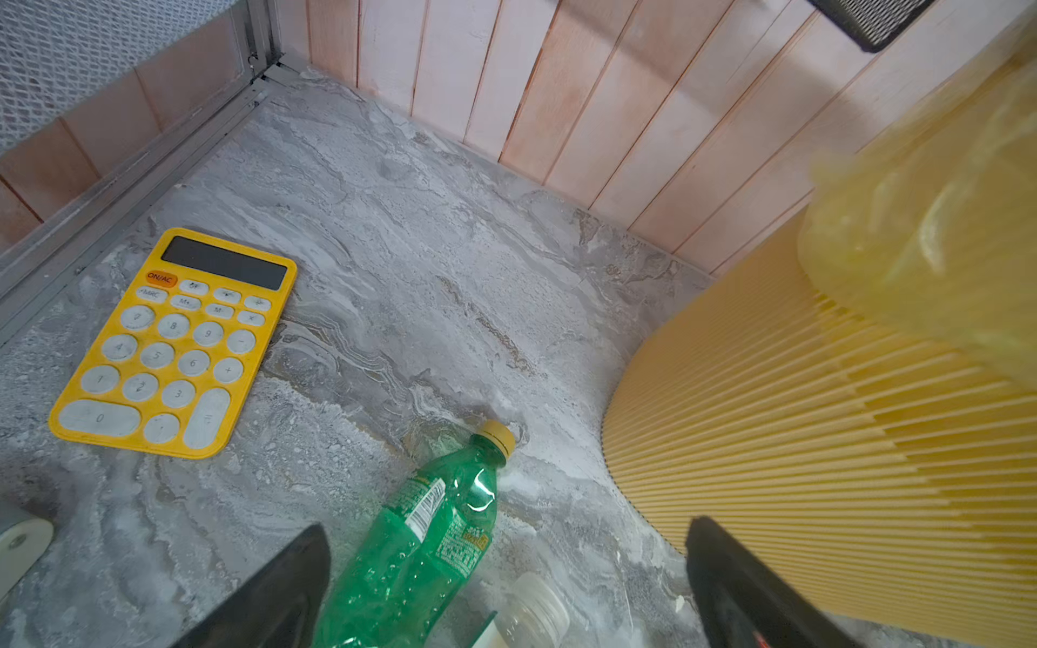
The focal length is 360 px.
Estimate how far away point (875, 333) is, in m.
0.145
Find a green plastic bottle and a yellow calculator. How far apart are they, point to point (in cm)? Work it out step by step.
Green plastic bottle: pixel (430, 536), depth ≈ 22.6 cm
Yellow calculator: pixel (156, 390), depth ≈ 22.0 cm
Offset in the image plane ≈ 18.6 cm
Depth offset = 22.6 - 22.0 = 0.6 cm
Straight-line distance = sqrt(offset in the image plane^2 + depth offset^2) = sqrt(18.6^2 + 0.6^2) = 18.6 cm
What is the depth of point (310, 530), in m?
0.089
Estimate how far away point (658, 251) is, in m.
0.482
